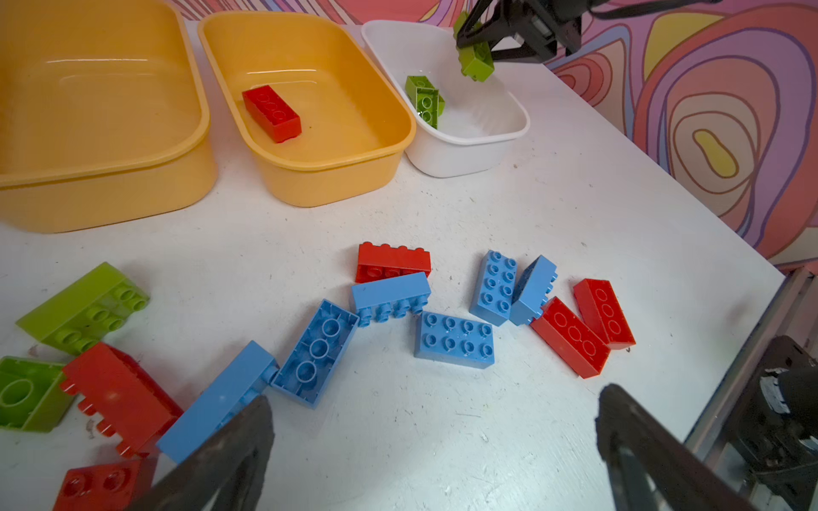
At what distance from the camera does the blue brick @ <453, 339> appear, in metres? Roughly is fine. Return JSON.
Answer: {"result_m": 0.23}
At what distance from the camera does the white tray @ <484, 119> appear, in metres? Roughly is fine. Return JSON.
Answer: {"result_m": 0.43}
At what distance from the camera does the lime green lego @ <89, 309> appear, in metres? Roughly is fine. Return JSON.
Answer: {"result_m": 0.18}
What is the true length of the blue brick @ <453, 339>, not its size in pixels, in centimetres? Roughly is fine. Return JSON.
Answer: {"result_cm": 6}
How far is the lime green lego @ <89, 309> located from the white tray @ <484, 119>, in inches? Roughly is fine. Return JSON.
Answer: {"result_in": 18}
